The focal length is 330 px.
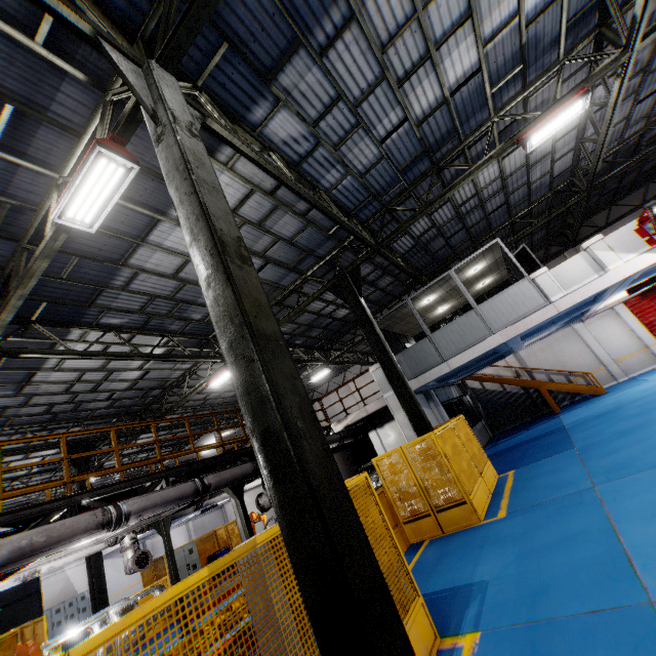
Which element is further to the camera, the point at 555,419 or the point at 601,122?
the point at 555,419

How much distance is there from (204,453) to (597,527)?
2376 centimetres

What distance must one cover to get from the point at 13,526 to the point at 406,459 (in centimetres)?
905

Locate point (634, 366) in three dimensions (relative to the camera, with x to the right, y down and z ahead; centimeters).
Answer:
(1734, 217, 1853)

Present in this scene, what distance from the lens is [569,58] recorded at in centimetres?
853

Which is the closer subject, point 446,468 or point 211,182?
point 211,182

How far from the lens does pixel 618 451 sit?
809 cm

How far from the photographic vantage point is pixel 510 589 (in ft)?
15.5

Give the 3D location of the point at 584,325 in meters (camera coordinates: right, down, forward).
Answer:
(15.56, -0.16, 19.88)

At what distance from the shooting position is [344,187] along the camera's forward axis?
9484mm

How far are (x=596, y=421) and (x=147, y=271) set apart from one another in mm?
16052

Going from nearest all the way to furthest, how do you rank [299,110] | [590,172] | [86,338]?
[299,110] < [86,338] < [590,172]

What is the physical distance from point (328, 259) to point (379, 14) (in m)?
6.94

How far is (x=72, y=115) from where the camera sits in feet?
17.9

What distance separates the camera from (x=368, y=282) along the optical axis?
15.4 m

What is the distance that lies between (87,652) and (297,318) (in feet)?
45.8

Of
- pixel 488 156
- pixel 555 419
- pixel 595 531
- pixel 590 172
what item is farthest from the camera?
pixel 555 419

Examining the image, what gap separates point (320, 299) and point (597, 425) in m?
11.4

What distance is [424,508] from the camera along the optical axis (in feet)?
27.9

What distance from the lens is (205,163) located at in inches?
152

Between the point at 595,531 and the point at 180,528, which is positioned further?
the point at 180,528

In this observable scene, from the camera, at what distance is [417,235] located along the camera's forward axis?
13.6 meters

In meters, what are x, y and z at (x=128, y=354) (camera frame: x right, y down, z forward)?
(-6.35, 0.83, 10.45)
